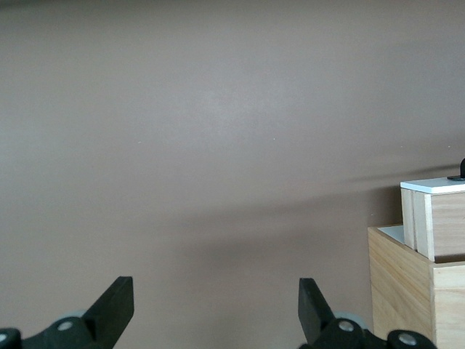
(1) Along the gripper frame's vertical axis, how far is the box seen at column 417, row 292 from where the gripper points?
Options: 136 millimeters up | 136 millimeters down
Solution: 136 millimeters down
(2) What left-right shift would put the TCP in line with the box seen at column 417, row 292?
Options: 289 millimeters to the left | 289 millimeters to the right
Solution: 289 millimeters to the right
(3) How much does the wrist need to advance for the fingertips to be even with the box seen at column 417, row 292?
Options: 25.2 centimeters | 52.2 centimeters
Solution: 25.2 centimeters
